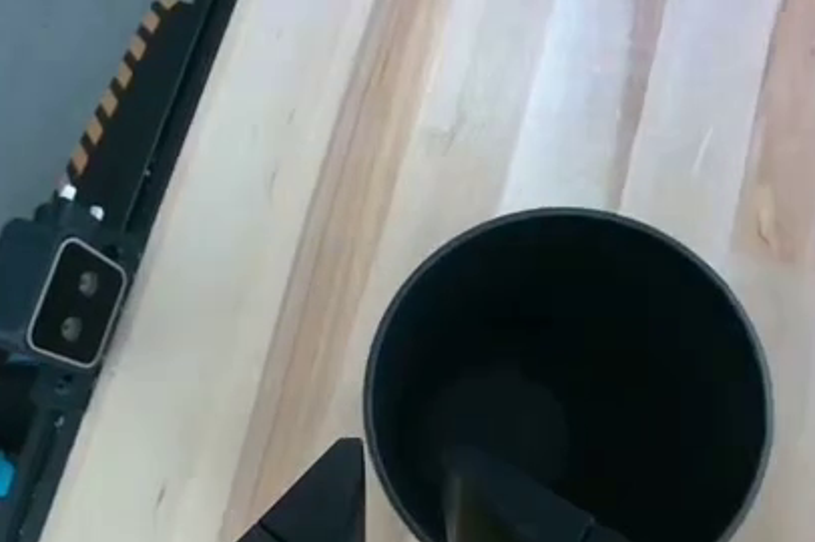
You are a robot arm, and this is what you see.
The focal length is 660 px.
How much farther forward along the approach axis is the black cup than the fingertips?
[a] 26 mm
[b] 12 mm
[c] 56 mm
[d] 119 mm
[c]

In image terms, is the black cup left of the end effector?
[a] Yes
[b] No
[b]

